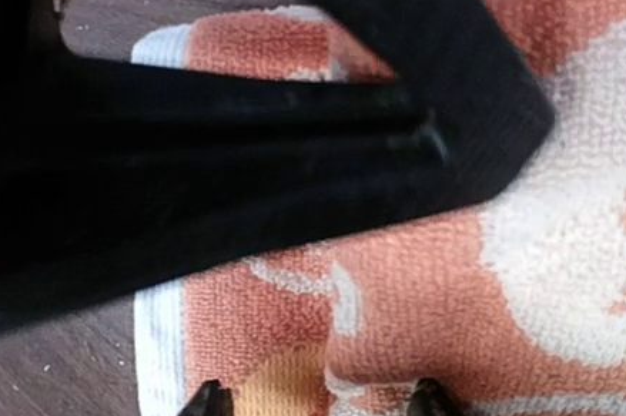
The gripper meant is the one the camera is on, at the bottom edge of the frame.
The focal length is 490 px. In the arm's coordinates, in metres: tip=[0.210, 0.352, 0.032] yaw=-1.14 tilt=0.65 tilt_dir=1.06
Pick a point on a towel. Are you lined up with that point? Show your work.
Towel: pixel (542, 299)
Going straight down, the gripper lands at: (319, 401)
Error right in the image ≈ 0.043 m
Error up in the image ≈ 0.029 m
Image right, in the arm's axes = (cos(yaw), sin(yaw)) = (cos(-1.14), sin(-1.14)) = (0.418, -0.909)
Image up, in the arm's axes = (-sin(yaw), cos(yaw)) = (0.909, 0.418)
Move = error right × image right + error up × image up = 0.043 × (0.418, -0.909) + 0.029 × (0.909, 0.418) = (0.044, -0.027) m
New position = tip + move = (0.210, 0.352) + (0.044, -0.027) = (0.254, 0.325) m
Length of the move = √(0.044² + (-0.027)²) = 0.052 m
Lined up (within 0.02 m)? 0.052 ≥ 0.02, so no
